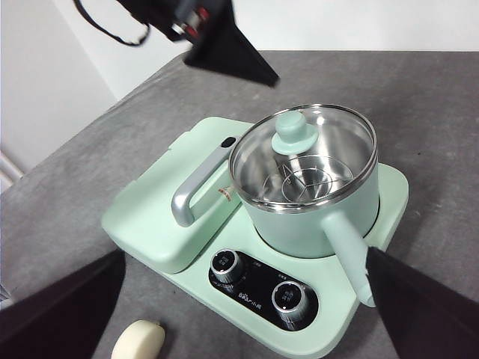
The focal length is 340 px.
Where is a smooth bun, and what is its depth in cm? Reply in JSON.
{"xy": [138, 340], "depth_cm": 37.6}
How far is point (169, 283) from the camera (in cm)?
46.7
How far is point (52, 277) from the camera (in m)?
0.55
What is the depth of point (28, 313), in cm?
7.9
